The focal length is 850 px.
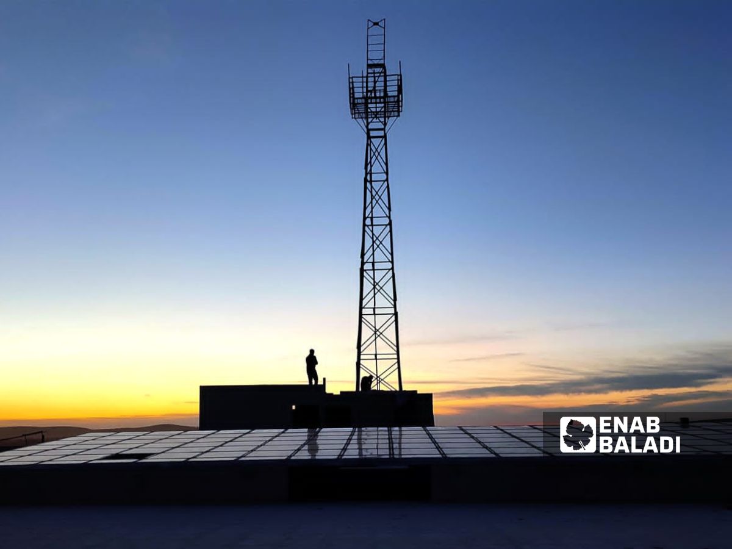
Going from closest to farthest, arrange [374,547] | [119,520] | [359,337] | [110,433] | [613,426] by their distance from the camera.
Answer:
[374,547]
[119,520]
[613,426]
[110,433]
[359,337]

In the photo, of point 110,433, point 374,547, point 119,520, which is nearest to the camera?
point 374,547

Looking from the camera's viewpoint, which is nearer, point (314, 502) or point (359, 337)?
point (314, 502)

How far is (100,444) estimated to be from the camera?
35887mm

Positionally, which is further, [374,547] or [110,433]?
[110,433]

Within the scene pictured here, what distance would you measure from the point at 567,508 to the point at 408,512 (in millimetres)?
5225

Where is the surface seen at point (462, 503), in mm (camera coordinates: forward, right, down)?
(28336, 3213, 7668)

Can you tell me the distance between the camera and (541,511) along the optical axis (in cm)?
2671

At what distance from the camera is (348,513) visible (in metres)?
26.5

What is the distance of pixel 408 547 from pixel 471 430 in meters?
16.4

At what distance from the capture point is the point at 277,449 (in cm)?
3238

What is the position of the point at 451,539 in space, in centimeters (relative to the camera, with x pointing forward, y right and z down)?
(2195, 222, 687)

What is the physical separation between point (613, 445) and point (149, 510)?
53.5ft

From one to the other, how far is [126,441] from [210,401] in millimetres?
16127

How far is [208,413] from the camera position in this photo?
5268cm

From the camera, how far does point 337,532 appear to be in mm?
23025

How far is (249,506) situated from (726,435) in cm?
2001

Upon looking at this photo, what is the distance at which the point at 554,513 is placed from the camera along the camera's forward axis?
86.5 feet

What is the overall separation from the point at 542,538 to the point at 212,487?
39.6ft

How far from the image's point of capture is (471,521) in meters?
24.7

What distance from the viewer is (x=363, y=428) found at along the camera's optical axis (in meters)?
38.9

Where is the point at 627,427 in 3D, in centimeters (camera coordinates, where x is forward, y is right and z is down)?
(3486, 1077, 629)

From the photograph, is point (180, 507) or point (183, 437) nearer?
point (180, 507)
